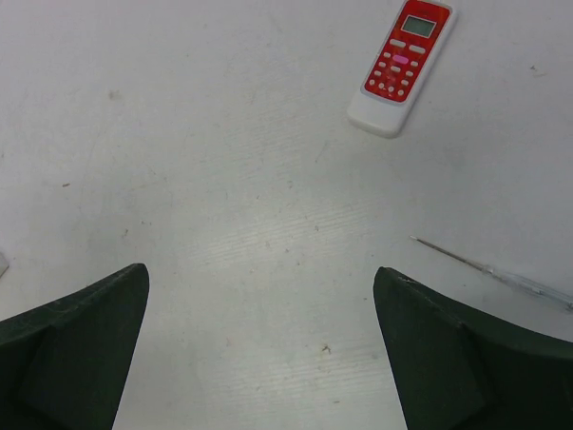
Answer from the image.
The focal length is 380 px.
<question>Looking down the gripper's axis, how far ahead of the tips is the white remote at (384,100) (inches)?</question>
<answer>9.4 in</answer>
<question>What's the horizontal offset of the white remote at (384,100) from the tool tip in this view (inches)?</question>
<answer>right 4.5 in</answer>
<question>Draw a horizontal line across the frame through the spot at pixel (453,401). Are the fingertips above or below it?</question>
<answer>above</answer>
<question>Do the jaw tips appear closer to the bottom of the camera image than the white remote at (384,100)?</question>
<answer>yes</answer>
